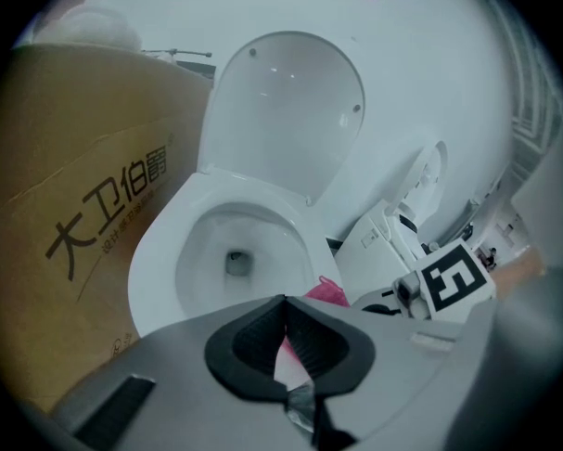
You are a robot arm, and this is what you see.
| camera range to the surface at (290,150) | 33 cm |
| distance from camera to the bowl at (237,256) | 53 cm |
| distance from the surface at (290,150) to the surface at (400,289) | 35 cm |
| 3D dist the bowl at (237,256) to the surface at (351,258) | 65 cm |
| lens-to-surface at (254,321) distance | 7 cm |
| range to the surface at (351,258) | 78 cm |
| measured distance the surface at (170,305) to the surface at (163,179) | 35 cm |
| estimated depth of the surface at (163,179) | 31 cm |
